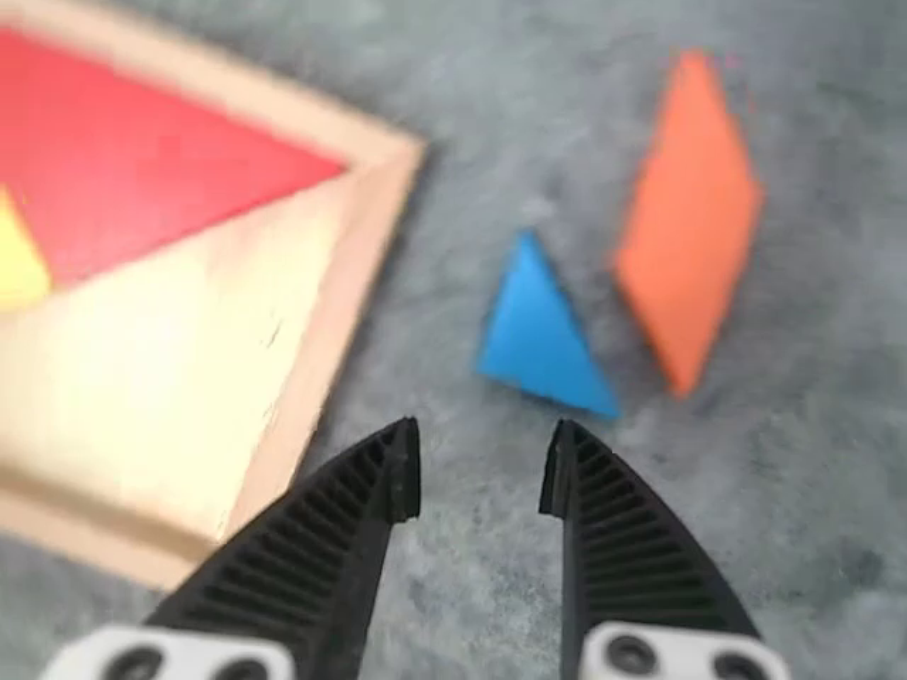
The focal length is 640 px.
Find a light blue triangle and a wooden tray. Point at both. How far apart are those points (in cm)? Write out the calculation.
Light blue triangle: pixel (539, 332), depth ≈ 14.3 cm
Wooden tray: pixel (347, 284), depth ≈ 13.9 cm
Offset across the image ≈ 4.3 cm
Depth offset = 14.3 − 13.9 = 0.4 cm
Straight-line distance = √(offset across the image² + depth offset²) = √(4.3² + 0.4²) = 4.3 cm
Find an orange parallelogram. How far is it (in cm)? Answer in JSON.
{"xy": [690, 221], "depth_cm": 13.8}
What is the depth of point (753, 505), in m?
0.162
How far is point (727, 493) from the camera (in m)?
0.162
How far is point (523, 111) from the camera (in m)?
0.142
